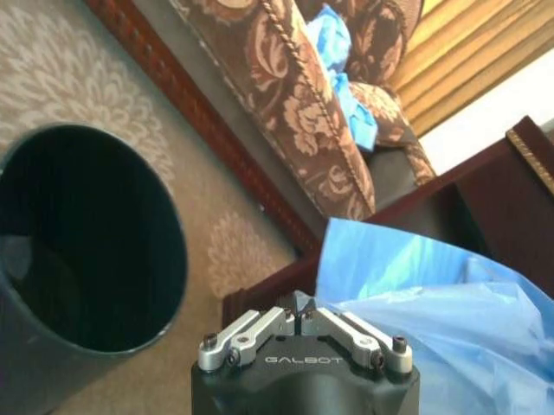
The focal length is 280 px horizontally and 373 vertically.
Q: Say the depth of point (377, 46). Roughly is fine. Spell it out.
A: one thousand four hundred eighty-six millimetres
Q: which of point (12, 67) and point (358, 208) does the camera see from farther away
A: point (358, 208)
Q: Depth estimate for point (466, 216), please. Roughly is fine. Spell it out.
A: five hundred ninety-three millimetres
Q: Does point (49, 182) appear closer to the camera than point (28, 391) in this picture? Yes or no?
A: no
Q: How far does the camera sit from point (457, 50)? Roughly is fine. Spell it out.
A: two thousand six hundred sixteen millimetres
Q: Compute the norm of the vector from point (377, 46) to point (358, 208). Roughly is fine. Spell it out.
A: seven hundred sixty-three millimetres
Q: Not the pixel distance, the real one: how far is point (28, 391) from point (49, 182)? Roughly is fine. Spell it out.
A: one hundred ninety-seven millimetres
Q: How far apart are point (466, 216) and point (457, 50) in real space, point to point? Roughly is fine. Spell it out.
A: two thousand six hundred thirty-seven millimetres
